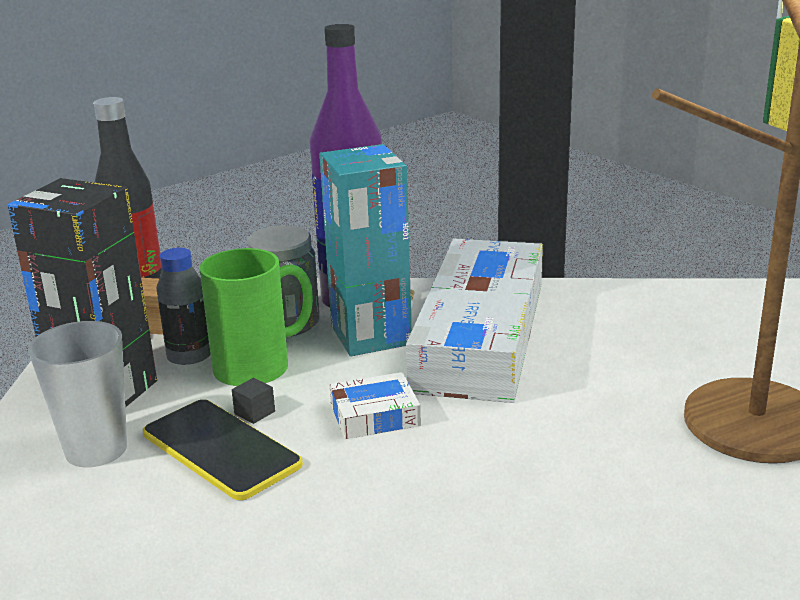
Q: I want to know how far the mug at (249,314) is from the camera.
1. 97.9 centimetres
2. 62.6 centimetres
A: 1
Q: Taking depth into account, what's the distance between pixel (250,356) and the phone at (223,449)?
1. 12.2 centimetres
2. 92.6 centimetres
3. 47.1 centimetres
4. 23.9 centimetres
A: 1
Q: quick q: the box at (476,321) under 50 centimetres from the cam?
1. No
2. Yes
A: 1
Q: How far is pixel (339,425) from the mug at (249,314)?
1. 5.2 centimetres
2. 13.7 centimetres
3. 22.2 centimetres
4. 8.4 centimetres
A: 2
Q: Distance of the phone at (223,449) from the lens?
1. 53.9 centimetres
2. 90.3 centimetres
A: 2
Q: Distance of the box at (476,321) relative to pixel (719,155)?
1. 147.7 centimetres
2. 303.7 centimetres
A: 2
